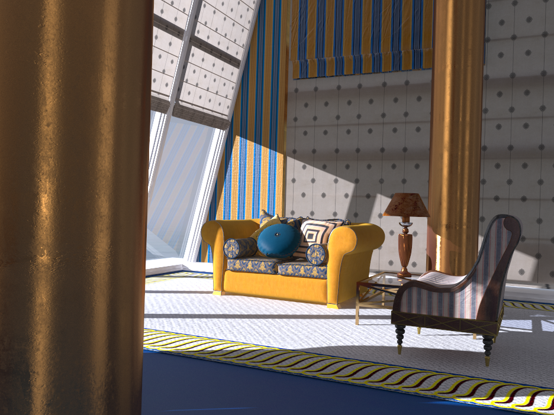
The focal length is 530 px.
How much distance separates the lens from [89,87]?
3.82ft

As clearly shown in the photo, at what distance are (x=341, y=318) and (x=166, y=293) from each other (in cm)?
212

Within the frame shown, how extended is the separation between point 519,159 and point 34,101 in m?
6.34

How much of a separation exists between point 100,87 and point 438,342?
3.39m

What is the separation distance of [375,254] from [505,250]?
4.02 metres

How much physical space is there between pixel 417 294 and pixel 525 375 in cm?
79

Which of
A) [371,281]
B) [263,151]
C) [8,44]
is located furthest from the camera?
[371,281]

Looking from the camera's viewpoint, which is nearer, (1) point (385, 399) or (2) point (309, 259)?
(1) point (385, 399)

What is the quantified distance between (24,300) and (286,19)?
289 inches

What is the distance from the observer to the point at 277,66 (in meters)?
7.83

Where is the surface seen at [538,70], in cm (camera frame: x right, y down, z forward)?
(320, -168, 630)

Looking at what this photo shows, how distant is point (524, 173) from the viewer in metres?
6.36

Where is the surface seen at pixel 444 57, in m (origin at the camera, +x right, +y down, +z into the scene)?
(1.64, -1.47, 5.07)

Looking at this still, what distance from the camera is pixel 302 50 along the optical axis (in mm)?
7520

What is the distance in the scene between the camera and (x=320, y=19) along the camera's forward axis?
7409mm

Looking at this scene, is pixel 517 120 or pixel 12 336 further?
pixel 517 120

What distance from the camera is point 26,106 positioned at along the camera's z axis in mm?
1105

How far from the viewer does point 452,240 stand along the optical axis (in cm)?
500

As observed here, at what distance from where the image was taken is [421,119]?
6915 millimetres

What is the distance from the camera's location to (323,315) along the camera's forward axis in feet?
15.7

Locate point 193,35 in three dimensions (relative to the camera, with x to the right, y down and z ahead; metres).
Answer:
(-1.09, -2.24, 6.87)

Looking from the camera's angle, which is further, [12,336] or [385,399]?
[385,399]

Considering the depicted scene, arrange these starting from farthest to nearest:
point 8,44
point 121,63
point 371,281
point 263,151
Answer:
1. point 371,281
2. point 263,151
3. point 121,63
4. point 8,44
